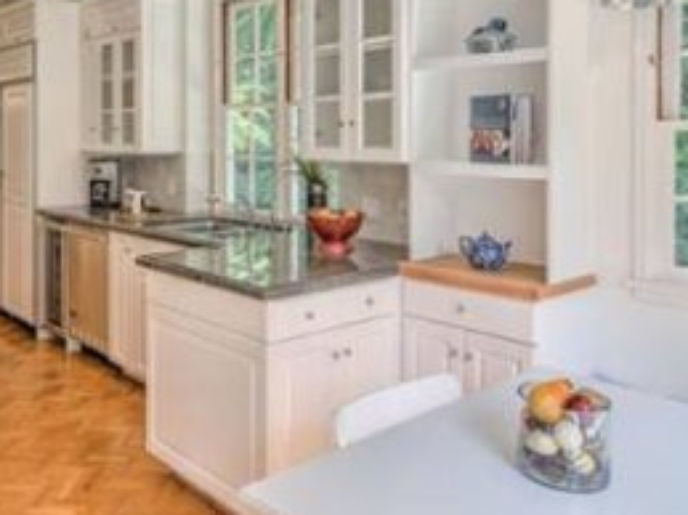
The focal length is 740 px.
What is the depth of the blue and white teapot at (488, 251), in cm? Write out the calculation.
Opposite edges: (458, 249), (512, 249)
Actual size ≈ 21.1 cm
Size in pixels = 512 - 458 = 54 px
Depth = focal length * actual size / size in pixels = 740 * 21.1 / 54 = 289.1 cm
